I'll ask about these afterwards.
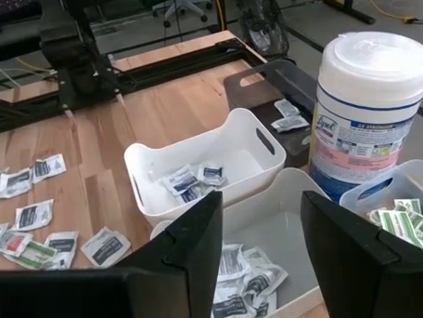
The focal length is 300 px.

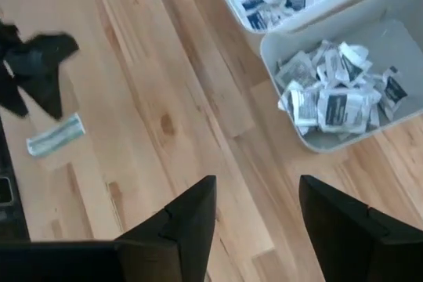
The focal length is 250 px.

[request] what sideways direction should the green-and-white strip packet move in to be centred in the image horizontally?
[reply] Right.
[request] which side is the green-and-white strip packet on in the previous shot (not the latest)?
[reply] Left.
